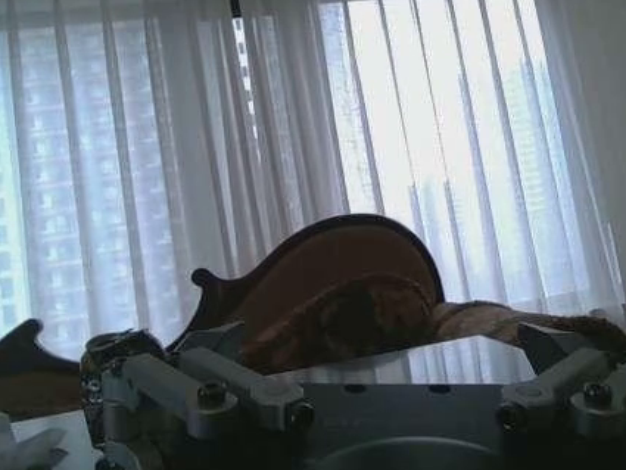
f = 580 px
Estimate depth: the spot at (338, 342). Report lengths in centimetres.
167.4 centimetres.
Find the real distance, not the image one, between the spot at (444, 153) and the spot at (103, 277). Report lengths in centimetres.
159.0 centimetres.
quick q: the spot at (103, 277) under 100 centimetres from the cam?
No.
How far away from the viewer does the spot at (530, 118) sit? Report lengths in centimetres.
268.6 centimetres.
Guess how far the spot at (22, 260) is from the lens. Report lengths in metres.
2.445 metres.
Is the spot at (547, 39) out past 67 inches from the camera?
Yes.
